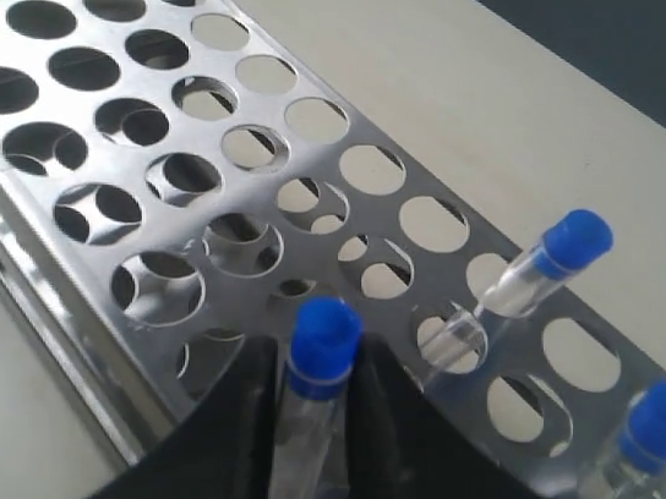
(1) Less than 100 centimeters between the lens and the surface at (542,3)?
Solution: yes
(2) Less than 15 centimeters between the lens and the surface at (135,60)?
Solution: no
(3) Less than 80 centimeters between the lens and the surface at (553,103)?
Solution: yes
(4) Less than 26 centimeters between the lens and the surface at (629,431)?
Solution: yes
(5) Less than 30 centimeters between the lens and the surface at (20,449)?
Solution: yes
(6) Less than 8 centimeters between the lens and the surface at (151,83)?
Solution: no
